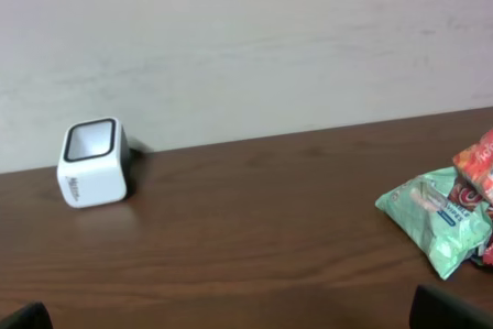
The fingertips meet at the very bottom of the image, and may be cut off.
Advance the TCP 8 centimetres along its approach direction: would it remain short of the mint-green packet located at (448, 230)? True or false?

True.

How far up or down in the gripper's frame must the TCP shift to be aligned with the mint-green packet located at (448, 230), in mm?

77 millimetres down.

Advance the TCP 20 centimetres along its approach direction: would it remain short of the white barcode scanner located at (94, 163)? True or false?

True.

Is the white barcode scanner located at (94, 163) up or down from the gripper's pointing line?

Down.

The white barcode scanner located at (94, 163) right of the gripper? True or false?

False.

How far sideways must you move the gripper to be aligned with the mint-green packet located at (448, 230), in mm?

188 millimetres right.

